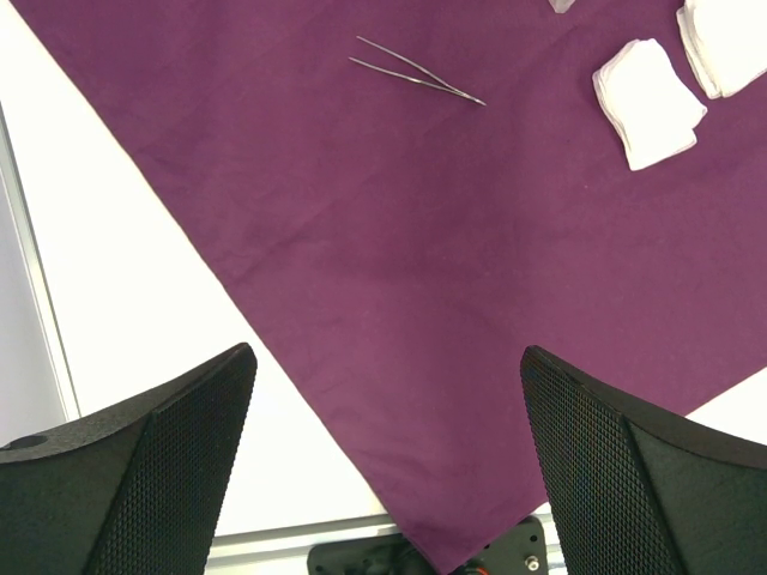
> Please say whether the tweezers lies to the right of the robot's hand. Reply YES or NO.
YES.
> Find the distance between the purple cloth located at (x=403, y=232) and the camera. I need it in cm.
35.0 centimetres.
> What side-to-side motion aligns the claw with the purple cloth? I need it in cm.
Right: 0.9 centimetres.
> How far does the TCP still need to travel forward to reach the level of the tweezers? I need it in cm.
24.8 centimetres.
